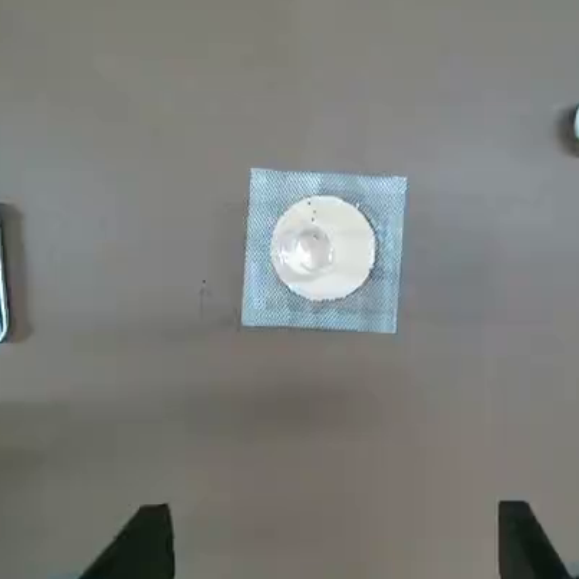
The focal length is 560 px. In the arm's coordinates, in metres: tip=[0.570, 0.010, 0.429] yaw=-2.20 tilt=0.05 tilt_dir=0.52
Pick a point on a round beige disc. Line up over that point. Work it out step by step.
Round beige disc: pixel (322, 244)
Spot straight below the gripper: (382, 324)
Offset right in the picture ~ -0.043 m
Offset up in the picture ~ 0.079 m
Picture right, in the arm's axes = (cos(yaw), sin(yaw)) = (cos(-2.20), sin(-2.20)) = (-0.589, -0.808)
Picture up, in the arm's axes = (-sin(yaw), cos(yaw)) = (0.808, -0.589)
Move = offset right * picture right + offset up * picture up = -0.043 * (-0.589, -0.808) + 0.079 * (0.808, -0.589) = (0.089, -0.012) m
Target = tip + move = (0.570, 0.010) + (0.089, -0.012) = (0.659, -0.002) m
Length of the move = sqrt(0.089**2 + (-0.012)**2) = 0.090 m
Already lined up (within 0.02 m)? 0.090 >= 0.02, so no
